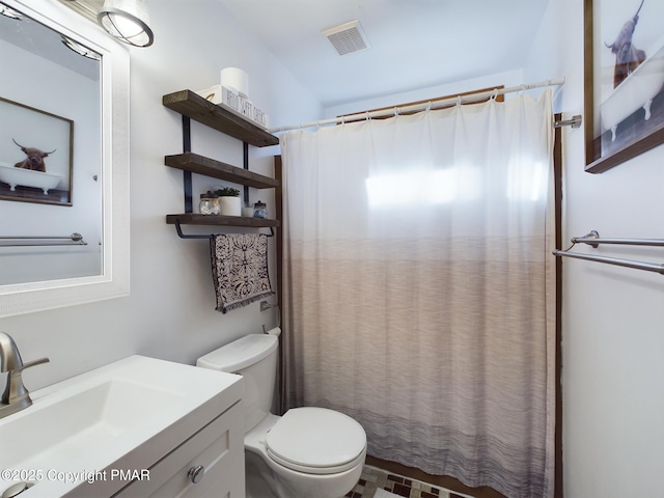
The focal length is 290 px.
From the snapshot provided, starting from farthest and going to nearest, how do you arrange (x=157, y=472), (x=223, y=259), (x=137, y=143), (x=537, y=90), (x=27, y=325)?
(x=537, y=90)
(x=223, y=259)
(x=137, y=143)
(x=27, y=325)
(x=157, y=472)

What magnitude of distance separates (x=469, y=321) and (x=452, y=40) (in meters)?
1.61

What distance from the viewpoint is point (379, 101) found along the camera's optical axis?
93.4 inches

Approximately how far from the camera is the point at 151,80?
3.82ft

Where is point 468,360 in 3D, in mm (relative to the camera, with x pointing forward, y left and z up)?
(1496, -703, -575)

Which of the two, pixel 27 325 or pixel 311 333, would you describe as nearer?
pixel 27 325

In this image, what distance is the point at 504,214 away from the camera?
1433mm

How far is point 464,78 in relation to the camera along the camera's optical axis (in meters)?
2.09

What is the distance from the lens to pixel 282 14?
60.3 inches

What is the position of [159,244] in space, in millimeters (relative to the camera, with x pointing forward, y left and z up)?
(1186, 705, 19)

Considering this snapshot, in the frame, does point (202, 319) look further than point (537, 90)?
No

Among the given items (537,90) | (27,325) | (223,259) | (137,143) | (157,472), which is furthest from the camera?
(537,90)

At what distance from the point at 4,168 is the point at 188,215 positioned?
50 centimetres

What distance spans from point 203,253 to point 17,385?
0.74 m

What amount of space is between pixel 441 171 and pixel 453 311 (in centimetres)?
74

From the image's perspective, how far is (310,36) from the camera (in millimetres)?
1693

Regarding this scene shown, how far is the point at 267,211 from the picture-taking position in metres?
1.82

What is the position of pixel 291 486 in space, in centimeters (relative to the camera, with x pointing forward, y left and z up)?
(122, 17, -100)

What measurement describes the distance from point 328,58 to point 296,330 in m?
1.78

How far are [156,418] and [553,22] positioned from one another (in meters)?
2.22

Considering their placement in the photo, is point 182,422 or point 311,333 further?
point 311,333

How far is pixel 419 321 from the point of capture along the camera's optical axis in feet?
5.19

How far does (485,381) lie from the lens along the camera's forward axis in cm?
148
